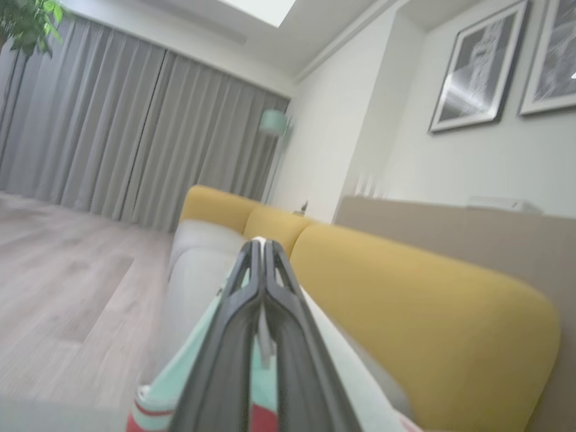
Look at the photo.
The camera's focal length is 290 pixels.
Query: what is distance of the spot at (129, 248) to the camera
Options: 123 cm | 226 cm
Result: 226 cm
Query: Which lies at the greater depth: the spot at (546, 171) or the spot at (110, 266)?
Options: the spot at (110, 266) | the spot at (546, 171)
Result: the spot at (110, 266)
Query: By what amount is the spot at (456, 115) deeper than the spot at (534, 103)?
Options: 52 cm | 76 cm | 23 cm | 35 cm
Result: 35 cm
Query: farther from camera: the spot at (552, 226) or the spot at (71, 32)?
Options: the spot at (71, 32) | the spot at (552, 226)
Result: the spot at (71, 32)
Query: Report the point-to-point distance between the spot at (71, 32) and the spot at (534, 103).
Options: 621 cm | 390 cm
Result: 390 cm
Query: Compute the norm of the vector from the spot at (129, 248) to the spot at (546, 171).
Options: 256 cm | 531 cm | 1101 cm | 2284 cm
Result: 256 cm
Query: Find the real distance, not the image one, between the spot at (456, 115) and the spot at (552, 226).
Options: 21 cm | 93 cm | 44 cm
Result: 93 cm
